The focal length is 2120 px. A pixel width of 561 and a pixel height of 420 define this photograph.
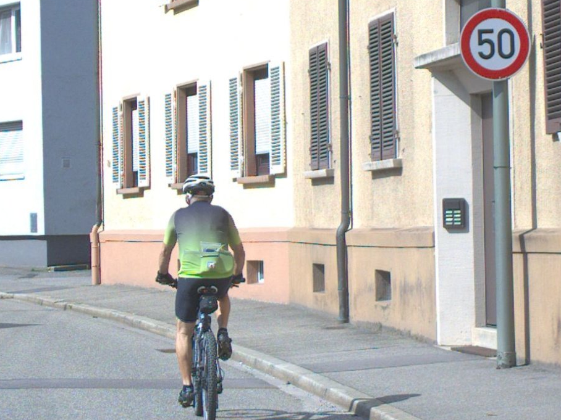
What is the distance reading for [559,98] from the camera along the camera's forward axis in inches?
683

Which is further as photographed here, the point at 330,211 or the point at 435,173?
the point at 330,211

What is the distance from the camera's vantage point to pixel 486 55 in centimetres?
1733

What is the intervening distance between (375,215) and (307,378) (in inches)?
229

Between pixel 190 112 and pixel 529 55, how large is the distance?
16.6 metres

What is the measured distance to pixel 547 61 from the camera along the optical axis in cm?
1752

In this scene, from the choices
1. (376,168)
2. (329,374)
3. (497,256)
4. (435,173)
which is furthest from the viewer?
(376,168)

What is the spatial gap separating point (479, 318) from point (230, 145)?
39.4 ft

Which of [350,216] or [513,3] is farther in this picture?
[350,216]

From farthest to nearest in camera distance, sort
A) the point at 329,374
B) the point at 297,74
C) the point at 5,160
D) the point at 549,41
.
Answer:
1. the point at 5,160
2. the point at 297,74
3. the point at 329,374
4. the point at 549,41

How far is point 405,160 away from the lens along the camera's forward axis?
73.3 feet

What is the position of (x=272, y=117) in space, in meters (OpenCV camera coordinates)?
(-0.12, -1.31, 30.25)

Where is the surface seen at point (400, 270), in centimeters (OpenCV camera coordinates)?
(128, 64, 2275)

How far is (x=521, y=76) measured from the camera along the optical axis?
685 inches

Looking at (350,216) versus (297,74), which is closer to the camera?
(350,216)

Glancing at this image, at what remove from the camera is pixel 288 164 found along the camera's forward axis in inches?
1137

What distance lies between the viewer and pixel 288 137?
28985 millimetres

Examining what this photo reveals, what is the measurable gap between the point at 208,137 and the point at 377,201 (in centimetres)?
961

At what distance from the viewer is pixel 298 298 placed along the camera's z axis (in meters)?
28.6

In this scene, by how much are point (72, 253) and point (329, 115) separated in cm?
2332

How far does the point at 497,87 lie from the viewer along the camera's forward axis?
19.7 m

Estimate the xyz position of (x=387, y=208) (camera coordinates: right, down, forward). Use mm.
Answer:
(1181, -13, 23600)

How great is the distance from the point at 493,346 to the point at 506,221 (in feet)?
4.02
